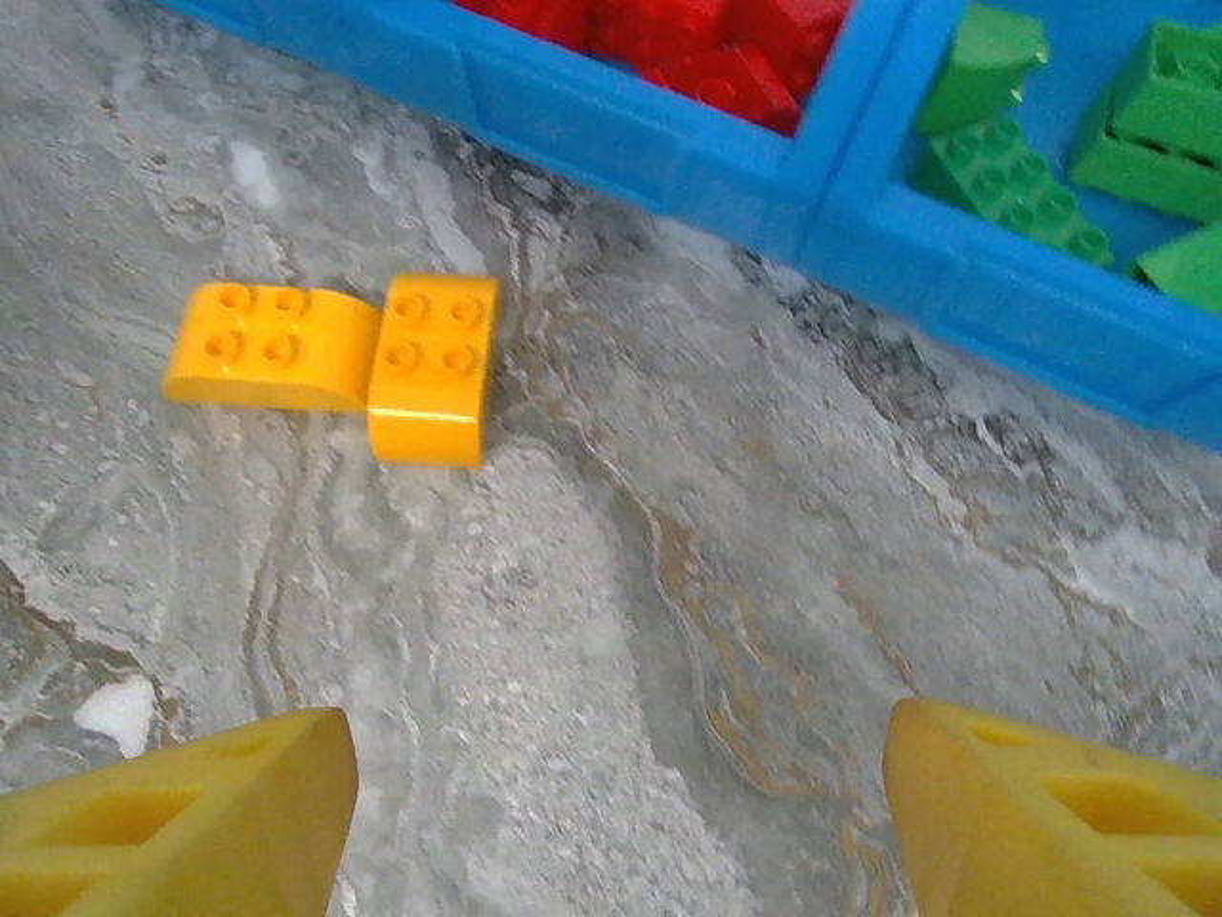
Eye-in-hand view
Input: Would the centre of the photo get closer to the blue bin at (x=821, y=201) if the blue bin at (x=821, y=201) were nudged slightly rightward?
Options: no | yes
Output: no
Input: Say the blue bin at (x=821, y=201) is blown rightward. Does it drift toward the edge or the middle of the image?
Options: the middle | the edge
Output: the edge
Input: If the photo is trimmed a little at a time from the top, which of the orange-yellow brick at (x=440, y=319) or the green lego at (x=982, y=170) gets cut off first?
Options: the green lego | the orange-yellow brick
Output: the green lego
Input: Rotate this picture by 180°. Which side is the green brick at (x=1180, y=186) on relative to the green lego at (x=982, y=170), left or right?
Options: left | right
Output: left
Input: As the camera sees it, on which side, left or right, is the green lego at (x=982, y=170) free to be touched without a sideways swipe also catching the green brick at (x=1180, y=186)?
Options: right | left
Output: left
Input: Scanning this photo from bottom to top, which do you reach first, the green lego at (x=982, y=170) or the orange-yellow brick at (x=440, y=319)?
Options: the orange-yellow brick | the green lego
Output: the orange-yellow brick
